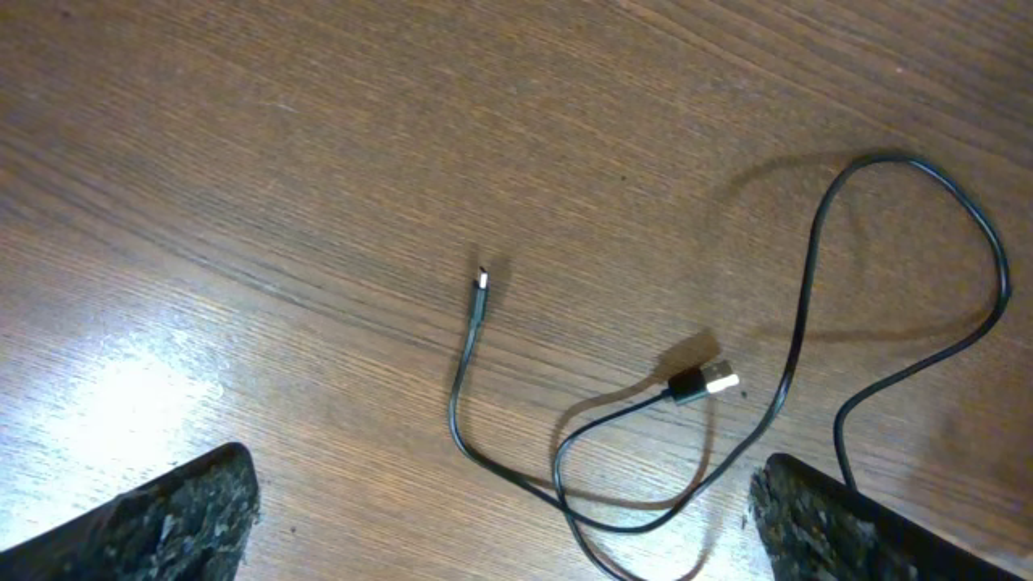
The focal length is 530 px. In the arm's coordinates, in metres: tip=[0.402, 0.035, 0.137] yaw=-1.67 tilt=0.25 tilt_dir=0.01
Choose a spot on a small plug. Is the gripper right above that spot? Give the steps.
Small plug: at (704, 380)
Spot straight below the gripper: (524, 298)
Error right in the picture ≈ 0.083 m
Error up in the picture ≈ -0.038 m
Picture right, in the arm's axes = (cos(yaw), sin(yaw)) = (cos(-1.67), sin(-1.67)) = (-0.099, -0.995)
Picture up, in the arm's axes = (-sin(yaw), cos(yaw)) = (0.995, -0.099)
Move = error right * picture right + error up * picture up = 0.083 * (-0.099, -0.995) + (-0.038) * (0.995, -0.099) = (-0.046, -0.079) m
Target = tip + move = (0.402, 0.035) + (-0.046, -0.079) = (0.356, -0.044) m
Length of the move = sqrt((-0.046)^2 + (-0.079)^2) = 0.091 m
Lined up (within 0.02 m)? 0.091 >= 0.02, so no
